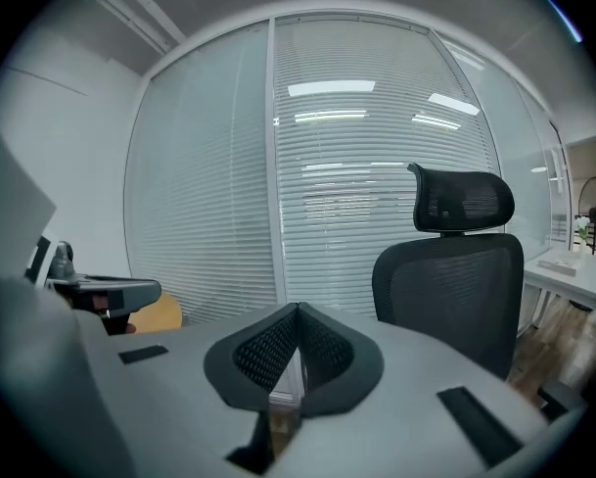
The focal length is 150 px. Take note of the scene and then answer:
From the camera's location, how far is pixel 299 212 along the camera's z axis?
0.462m

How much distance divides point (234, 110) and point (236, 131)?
4.52 inches

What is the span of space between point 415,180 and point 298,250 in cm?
46.3

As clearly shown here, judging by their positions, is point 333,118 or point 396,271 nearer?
point 396,271

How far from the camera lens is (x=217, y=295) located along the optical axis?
543mm

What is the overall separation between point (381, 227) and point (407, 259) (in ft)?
0.758

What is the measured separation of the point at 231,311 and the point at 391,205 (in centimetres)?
71.1

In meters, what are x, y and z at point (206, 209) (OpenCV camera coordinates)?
(-0.354, -0.113, 0.510)

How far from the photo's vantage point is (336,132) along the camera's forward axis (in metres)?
0.417

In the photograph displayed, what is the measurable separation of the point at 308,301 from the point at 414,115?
0.802 m

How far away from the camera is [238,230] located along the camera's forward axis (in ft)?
1.638

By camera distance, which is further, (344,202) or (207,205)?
(207,205)

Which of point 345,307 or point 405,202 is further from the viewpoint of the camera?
point 345,307

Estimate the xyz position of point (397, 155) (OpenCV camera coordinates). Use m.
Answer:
(0.335, -0.279, 0.396)

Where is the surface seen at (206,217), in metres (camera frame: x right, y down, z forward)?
(-0.354, -0.079, 0.514)

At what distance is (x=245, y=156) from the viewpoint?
468mm

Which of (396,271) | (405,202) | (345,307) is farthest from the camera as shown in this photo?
(345,307)

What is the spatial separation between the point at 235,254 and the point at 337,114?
2.015ft

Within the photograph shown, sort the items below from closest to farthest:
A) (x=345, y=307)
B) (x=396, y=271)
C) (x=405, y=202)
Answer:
1. (x=396, y=271)
2. (x=405, y=202)
3. (x=345, y=307)

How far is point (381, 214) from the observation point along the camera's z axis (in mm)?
426

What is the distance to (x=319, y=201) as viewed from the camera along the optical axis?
450 millimetres

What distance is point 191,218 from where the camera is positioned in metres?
0.524

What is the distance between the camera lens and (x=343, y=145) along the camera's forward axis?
0.419m
